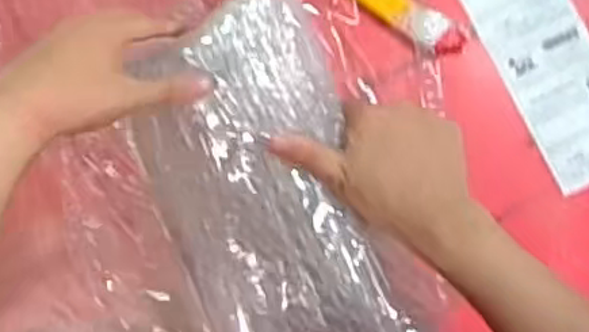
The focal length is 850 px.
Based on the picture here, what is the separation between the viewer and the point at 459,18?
2.872ft

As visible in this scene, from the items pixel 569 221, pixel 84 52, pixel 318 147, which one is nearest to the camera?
pixel 84 52

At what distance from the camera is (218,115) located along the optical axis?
2.105 ft

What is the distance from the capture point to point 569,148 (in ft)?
2.816

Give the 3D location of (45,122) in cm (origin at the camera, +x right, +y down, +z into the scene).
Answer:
(-16.0, -2.8, 55.2)

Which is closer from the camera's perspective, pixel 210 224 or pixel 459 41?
pixel 210 224

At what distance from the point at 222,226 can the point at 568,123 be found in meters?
0.392

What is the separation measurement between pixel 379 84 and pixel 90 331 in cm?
36.1

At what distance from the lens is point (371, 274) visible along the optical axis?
64.7 centimetres

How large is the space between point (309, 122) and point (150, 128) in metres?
0.127

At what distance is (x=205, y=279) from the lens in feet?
2.334

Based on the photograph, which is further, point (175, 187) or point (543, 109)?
point (543, 109)

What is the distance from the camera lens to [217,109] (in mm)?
640

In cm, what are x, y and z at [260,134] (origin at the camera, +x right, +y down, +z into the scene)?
(-2.5, -2.3, 64.2)

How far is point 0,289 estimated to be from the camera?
2.763ft

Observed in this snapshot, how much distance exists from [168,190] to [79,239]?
0.485 ft

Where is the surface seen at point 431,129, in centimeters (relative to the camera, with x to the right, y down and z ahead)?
(10.2, -2.7, 63.6)

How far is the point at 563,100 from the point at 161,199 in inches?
16.83

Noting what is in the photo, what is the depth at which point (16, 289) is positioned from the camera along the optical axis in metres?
0.841

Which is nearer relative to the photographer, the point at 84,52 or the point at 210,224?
the point at 84,52

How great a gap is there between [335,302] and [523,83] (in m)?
0.359

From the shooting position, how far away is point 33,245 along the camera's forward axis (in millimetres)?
840

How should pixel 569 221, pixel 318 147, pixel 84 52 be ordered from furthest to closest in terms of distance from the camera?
pixel 569 221
pixel 318 147
pixel 84 52
